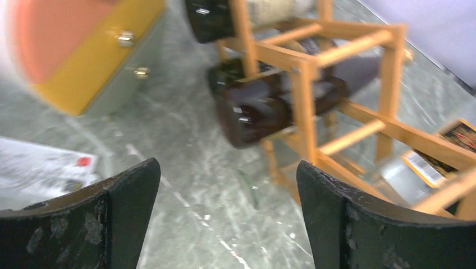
Which way should I jog the tool to line it up with the rack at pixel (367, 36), left or right?
A. right
B. left
A.
What's the distance between the gripper's fingertips and the wine bottle at pixel (209, 12)?
A. 0.427 metres
B. 0.225 metres
B.
How much more must the gripper move forward for its fingers to be level with the rack?
A. 0.655 metres
B. 0.074 metres
C. 0.153 metres
D. 0.317 metres
C.
